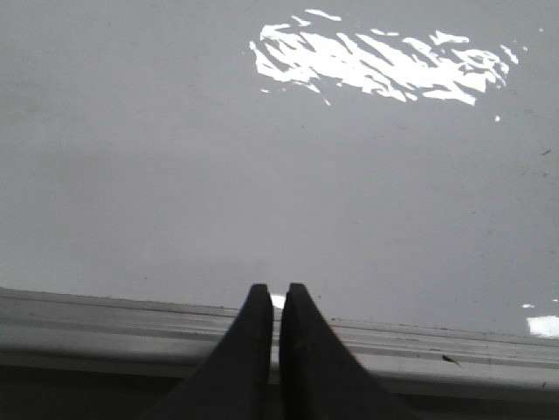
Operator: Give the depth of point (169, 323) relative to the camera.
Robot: 15.1 centimeters.
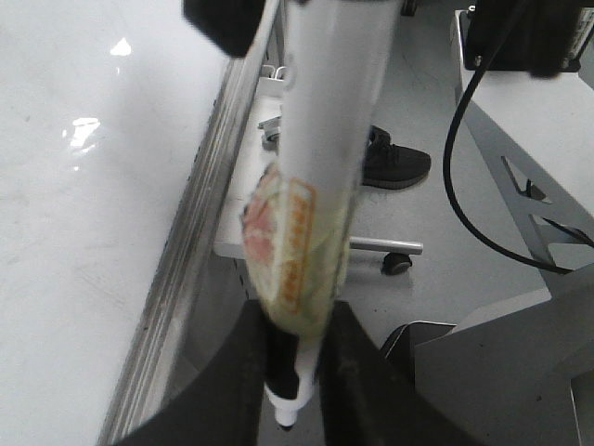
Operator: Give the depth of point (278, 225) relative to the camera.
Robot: 8.3 centimeters.
